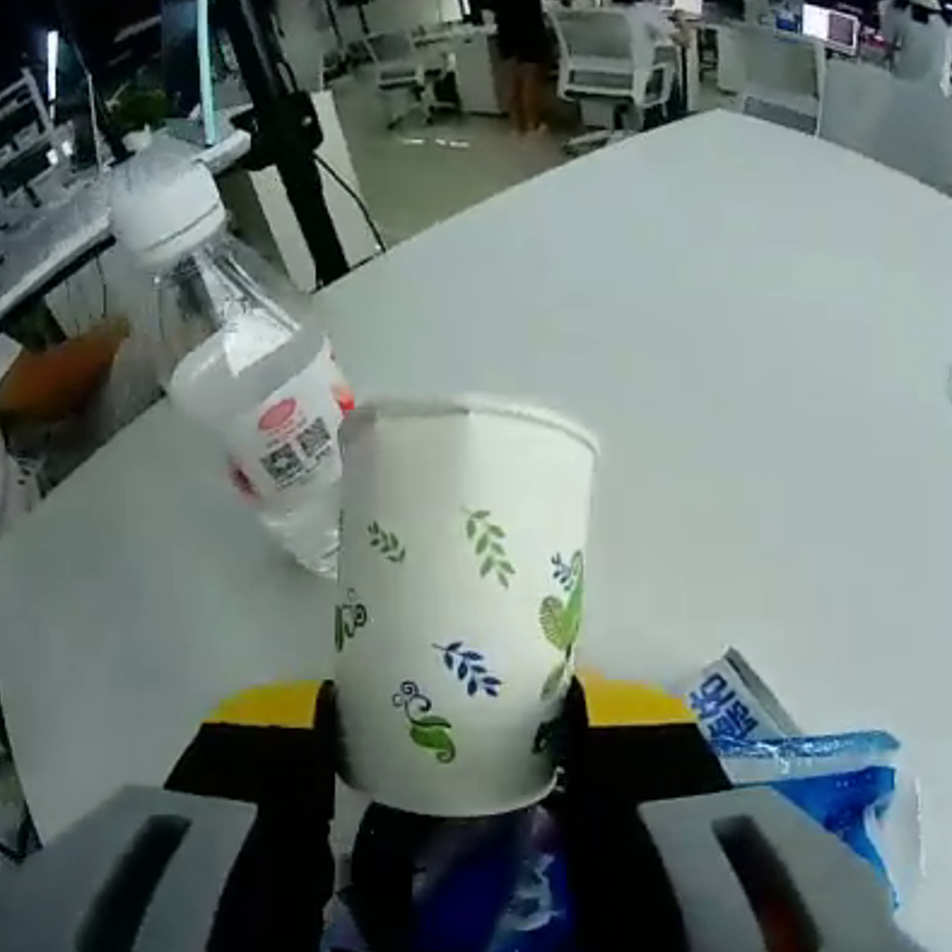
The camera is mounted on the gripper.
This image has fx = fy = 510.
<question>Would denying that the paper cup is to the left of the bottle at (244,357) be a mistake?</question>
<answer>no</answer>
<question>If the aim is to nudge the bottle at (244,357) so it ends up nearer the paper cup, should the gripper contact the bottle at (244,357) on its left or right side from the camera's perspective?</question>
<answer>left</answer>
